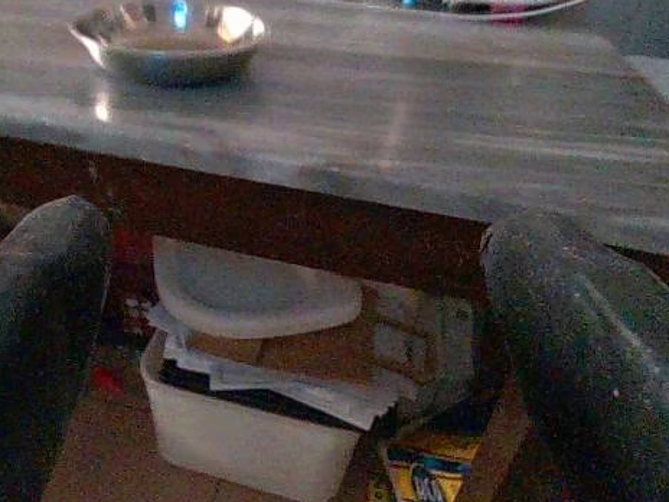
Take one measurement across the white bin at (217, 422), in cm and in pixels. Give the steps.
Real span ~ 31.6 cm
Edge pixels: (146, 386), (339, 486)
Span in pixels = sqrt((339 - 146)**2 + (486 - 386)**2) = 217 px
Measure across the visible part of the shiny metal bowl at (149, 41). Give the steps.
Real span ~ 11.3 cm
Edge pixels: (82, 41), (258, 41)
Span in pixels = 258 - 82 = 176 px
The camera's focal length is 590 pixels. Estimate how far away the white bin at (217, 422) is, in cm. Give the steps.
Distance = focal length * real span / span in pixels = 590 * 31.6 / 217 = 85.9 cm
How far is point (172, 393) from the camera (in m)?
0.792
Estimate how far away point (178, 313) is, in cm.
79.9
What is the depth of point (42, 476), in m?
0.072
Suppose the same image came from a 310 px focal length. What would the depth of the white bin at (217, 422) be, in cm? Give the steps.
Distance = focal length * real span / span in pixels = 310 * 31.6 / 217 = 45.1 cm
